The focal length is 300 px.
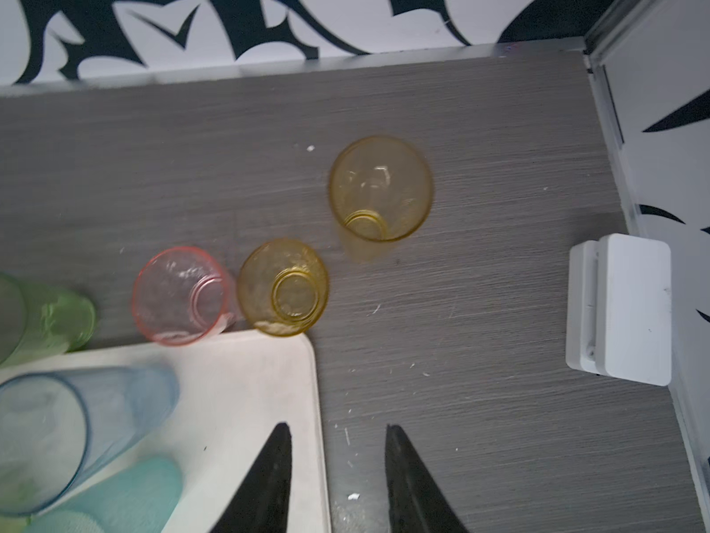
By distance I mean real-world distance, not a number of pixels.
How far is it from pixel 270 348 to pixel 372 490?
0.18m

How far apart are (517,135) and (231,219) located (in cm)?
38.9

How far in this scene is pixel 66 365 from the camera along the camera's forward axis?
0.32 m

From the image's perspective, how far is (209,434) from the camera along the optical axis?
12.68 inches

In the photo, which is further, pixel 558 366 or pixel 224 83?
pixel 224 83

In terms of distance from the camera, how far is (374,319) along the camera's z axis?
0.36 m

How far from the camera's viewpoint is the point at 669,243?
0.41 metres

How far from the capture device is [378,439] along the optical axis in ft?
1.10

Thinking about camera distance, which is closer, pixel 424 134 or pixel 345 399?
pixel 345 399

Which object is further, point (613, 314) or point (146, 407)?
point (613, 314)

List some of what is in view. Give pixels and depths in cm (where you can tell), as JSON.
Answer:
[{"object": "pink tumbler", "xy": [181, 296]}, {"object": "outer yellow tumbler", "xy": [380, 189]}, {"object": "inner yellow tumbler", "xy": [283, 286]}, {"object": "small white box", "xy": [619, 309], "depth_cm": 32.1}]

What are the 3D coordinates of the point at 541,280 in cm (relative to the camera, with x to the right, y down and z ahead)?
(22.9, 1.6, 37.6)

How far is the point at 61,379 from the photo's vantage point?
0.651 ft

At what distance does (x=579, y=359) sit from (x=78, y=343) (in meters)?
0.56

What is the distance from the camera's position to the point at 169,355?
0.33 metres

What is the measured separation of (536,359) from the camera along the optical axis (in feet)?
1.18

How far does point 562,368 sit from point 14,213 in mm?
685

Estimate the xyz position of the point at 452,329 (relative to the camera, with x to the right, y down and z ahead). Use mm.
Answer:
(116, 70, 360)
